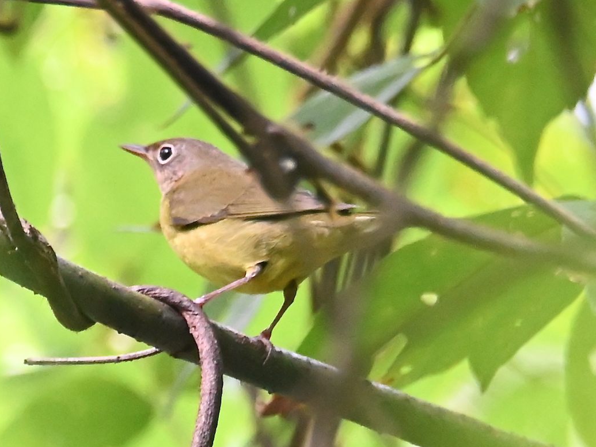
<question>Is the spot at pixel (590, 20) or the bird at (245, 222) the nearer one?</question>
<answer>That's the spot at pixel (590, 20).</answer>
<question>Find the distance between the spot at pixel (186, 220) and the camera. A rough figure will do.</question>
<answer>Estimated at 628 millimeters.</answer>
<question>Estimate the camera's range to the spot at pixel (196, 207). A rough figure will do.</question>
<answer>About 645 millimeters from the camera.</answer>
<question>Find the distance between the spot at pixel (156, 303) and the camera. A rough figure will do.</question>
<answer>I'd say 401 millimeters.</answer>
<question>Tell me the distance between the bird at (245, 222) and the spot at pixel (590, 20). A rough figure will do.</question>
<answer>Estimated: 224 millimeters.</answer>
